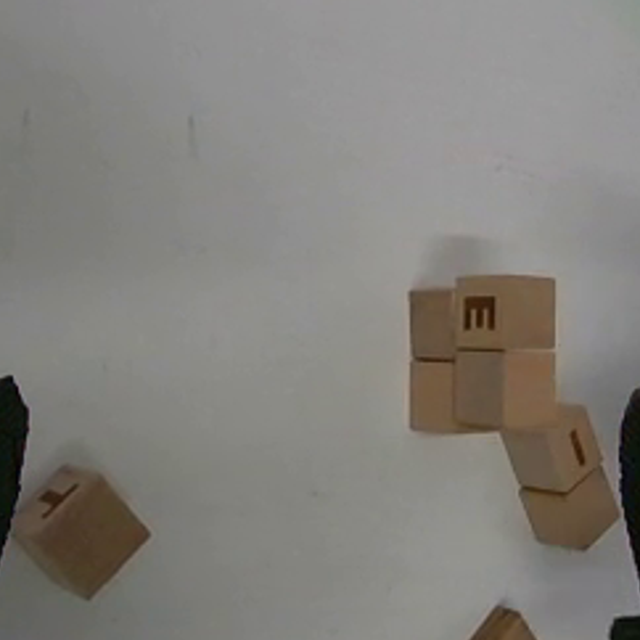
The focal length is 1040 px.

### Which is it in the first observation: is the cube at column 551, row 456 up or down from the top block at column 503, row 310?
down

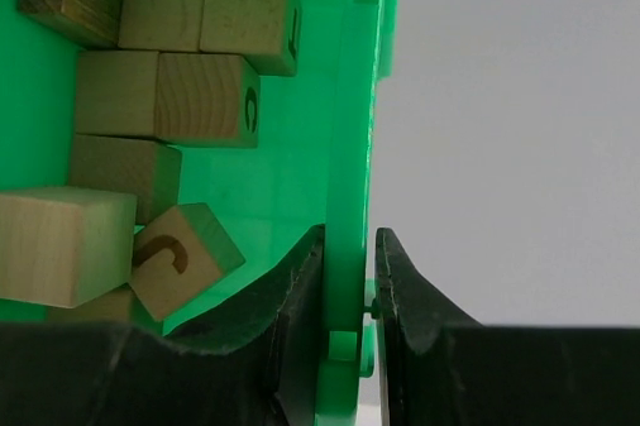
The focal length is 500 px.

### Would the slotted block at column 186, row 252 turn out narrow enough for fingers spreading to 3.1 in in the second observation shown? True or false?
true

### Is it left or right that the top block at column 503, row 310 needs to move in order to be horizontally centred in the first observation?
left

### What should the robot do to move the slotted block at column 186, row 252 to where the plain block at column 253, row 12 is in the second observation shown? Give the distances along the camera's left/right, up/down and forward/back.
0.9 in to the right; 3.2 in up; 0.1 in forward

